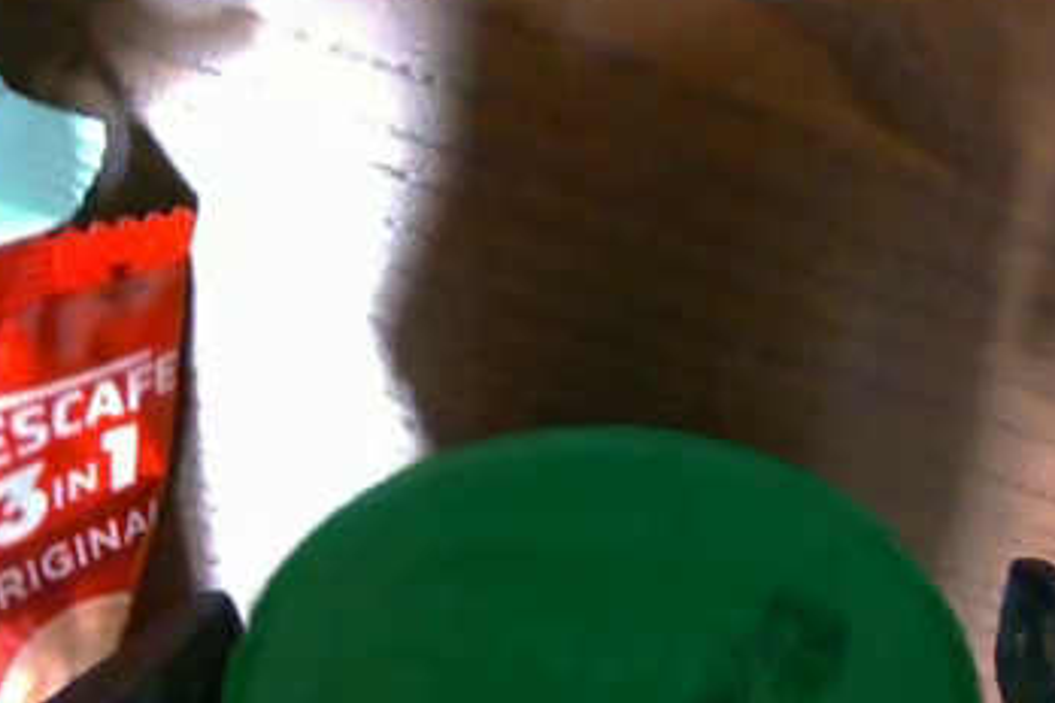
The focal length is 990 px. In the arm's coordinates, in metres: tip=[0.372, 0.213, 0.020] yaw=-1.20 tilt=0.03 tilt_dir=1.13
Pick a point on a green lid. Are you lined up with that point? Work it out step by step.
Green lid: at (604, 649)
Spot straight below the gripper: (598, 662)
Gap right in the image: about 0.001 m
Gap up in the image: about 0.005 m
Image right, in the arm's axes = (cos(yaw), sin(yaw)) = (cos(-1.20), sin(-1.20)) = (0.362, -0.932)
Image up, in the arm's axes = (-sin(yaw), cos(yaw)) = (0.932, 0.362)
Move = gap right * image right + gap up * image up = 0.001 * (0.362, -0.932) + 0.005 * (0.932, 0.362) = (0.005, 0.001) m
Goal = tip + move = (0.372, 0.213) + (0.005, 0.001) = (0.377, 0.214) m
Length of the move = sqrt(0.005^2 + 0.001^2) = 0.005 m
Lined up (within 0.02 m)? 0.005 < 0.02, so yes
